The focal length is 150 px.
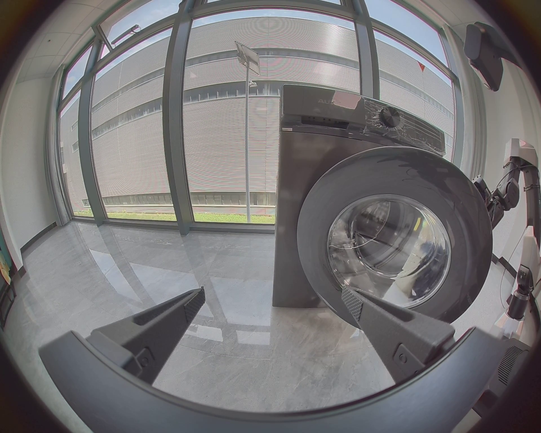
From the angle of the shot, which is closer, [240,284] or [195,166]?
[240,284]

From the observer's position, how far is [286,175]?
14.76 inches

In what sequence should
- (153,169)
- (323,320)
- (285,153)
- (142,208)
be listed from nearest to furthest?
(285,153) → (323,320) → (153,169) → (142,208)

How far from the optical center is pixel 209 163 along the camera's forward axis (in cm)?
109.1

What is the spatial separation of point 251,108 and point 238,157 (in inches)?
15.03

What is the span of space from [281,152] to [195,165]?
1.02 meters

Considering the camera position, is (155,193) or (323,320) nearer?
(323,320)

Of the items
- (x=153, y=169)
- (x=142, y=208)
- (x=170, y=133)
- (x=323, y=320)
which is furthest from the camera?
(x=142, y=208)

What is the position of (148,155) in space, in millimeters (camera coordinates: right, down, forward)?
(-1083, -546, 1020)

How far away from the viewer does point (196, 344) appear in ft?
1.45

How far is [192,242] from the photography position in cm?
111.4

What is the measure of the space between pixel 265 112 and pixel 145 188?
1302 millimetres

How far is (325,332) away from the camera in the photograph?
20.01 inches

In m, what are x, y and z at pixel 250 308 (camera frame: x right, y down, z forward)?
(-0.096, 0.441, 0.629)

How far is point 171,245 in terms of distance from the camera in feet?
3.46

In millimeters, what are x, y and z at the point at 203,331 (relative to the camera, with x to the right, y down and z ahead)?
(-287, 497, 498)

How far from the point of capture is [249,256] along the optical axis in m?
0.98

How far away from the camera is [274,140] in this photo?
100.9cm

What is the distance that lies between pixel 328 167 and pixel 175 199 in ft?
3.81

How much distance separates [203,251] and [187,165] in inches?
28.54

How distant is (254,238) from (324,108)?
3.436 ft

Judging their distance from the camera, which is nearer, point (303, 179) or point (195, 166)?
point (303, 179)

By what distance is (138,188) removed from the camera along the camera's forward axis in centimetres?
115.6
